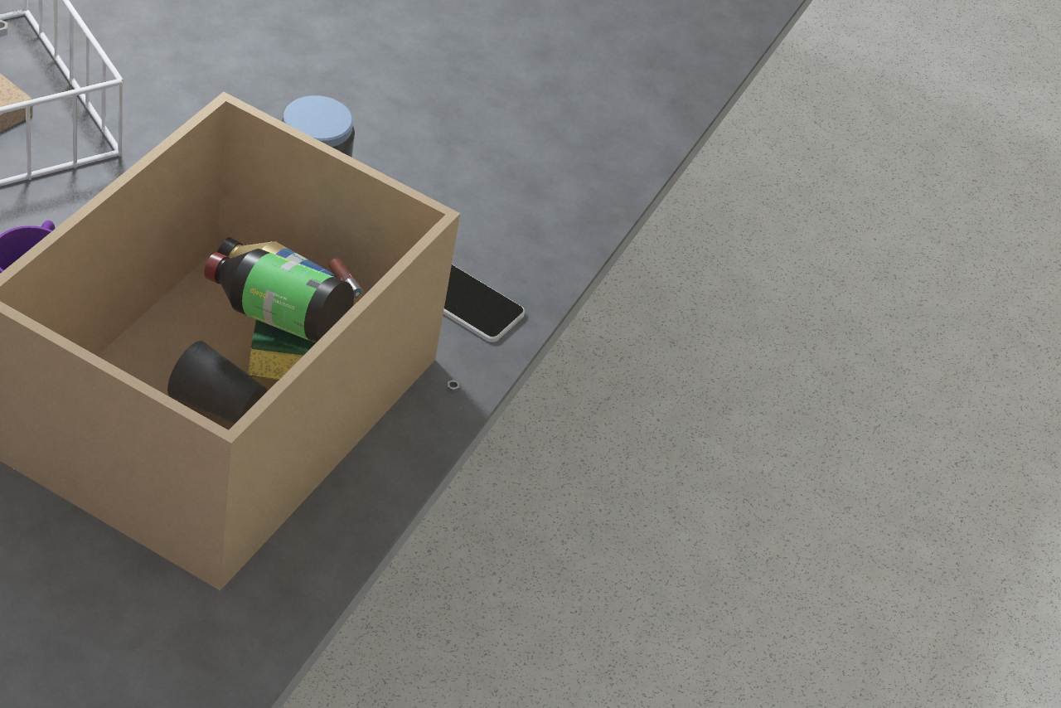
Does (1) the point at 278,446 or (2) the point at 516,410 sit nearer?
(1) the point at 278,446

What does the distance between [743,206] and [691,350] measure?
1.230 feet

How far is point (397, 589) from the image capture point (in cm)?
290.6

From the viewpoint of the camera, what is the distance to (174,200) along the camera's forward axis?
88.54 inches

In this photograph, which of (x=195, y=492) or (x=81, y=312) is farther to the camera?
(x=81, y=312)

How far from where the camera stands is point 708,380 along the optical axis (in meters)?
3.277

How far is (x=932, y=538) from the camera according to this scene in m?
3.120

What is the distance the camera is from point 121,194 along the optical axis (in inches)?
84.15

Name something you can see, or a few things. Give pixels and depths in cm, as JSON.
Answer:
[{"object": "battery", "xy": [345, 275], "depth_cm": 219.7}]

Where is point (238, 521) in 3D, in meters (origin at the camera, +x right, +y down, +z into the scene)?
(-0.281, 0.161, 2.026)

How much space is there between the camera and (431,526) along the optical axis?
299.2 centimetres

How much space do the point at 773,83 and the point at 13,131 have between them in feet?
5.644

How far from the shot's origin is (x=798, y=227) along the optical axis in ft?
11.691

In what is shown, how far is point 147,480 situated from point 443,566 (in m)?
0.968

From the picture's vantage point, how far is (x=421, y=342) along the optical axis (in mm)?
2265

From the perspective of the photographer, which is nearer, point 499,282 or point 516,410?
point 499,282

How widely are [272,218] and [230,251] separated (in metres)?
0.095

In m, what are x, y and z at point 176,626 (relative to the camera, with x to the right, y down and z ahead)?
(-0.341, 0.263, 2.036)
